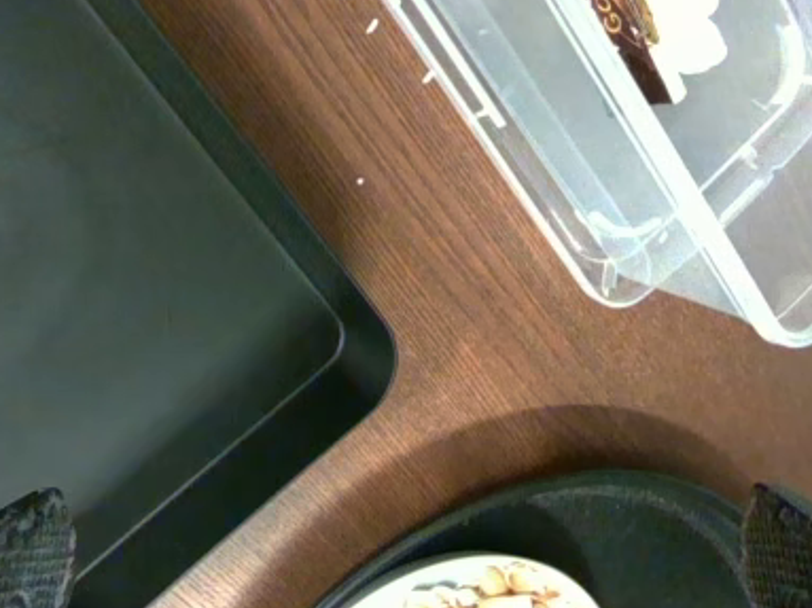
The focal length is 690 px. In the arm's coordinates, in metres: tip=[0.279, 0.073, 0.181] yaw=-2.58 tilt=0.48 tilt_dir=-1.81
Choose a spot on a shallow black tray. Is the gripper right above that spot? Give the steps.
Shallow black tray: pixel (51, 308)
Spot straight below the gripper: (240, 305)
Offset right in the picture ≈ -0.067 m
Offset up in the picture ≈ 0.002 m
Picture right, in the arm's axes = (cos(yaw), sin(yaw)) = (cos(-2.58), sin(-2.58)) = (-0.846, -0.533)
Picture up, in the arm's axes = (-sin(yaw), cos(yaw)) = (0.533, -0.846)
Move = offset right × picture right + offset up × picture up = -0.067 × (-0.846, -0.533) + 0.002 × (0.533, -0.846) = (0.058, 0.034) m
Goal = tip + move = (0.279, 0.073) + (0.058, 0.034) = (0.337, 0.107) m
Distance to move = √(0.058² + 0.034²) = 0.067 m
Lined up (within 0.02 m)? 0.067 ≥ 0.02, so no
